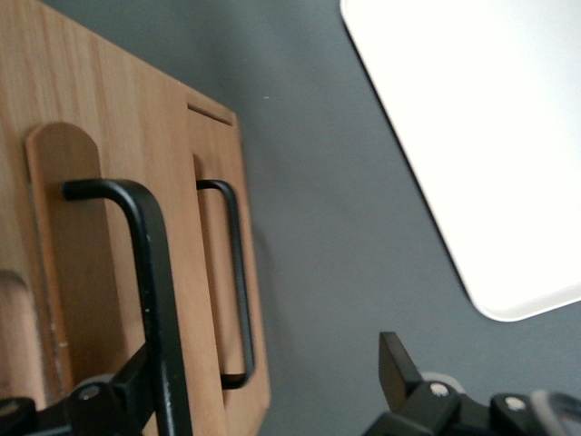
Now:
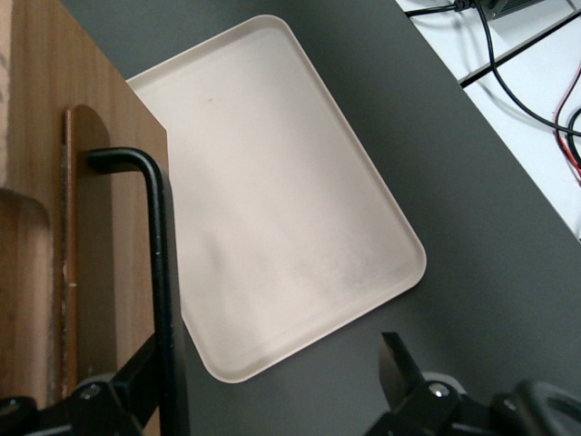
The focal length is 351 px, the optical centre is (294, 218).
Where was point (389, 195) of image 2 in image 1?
out of view
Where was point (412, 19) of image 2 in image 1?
out of view
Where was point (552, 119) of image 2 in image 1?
out of view
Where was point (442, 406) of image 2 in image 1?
on the gripper
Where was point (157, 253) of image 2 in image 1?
moved
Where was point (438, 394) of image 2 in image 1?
on the gripper
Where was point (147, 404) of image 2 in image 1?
on the gripper
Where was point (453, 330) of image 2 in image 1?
out of view
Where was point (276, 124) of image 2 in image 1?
out of view
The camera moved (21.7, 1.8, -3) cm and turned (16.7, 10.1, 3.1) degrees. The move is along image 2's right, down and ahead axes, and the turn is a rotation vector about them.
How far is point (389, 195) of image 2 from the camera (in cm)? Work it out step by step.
Same point in image 1: out of view, so can't triangulate
Depth by eye ≈ 39.8 cm
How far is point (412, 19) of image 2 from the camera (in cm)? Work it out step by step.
Same point in image 1: out of view, so can't triangulate
Depth by eye ≈ 45.3 cm
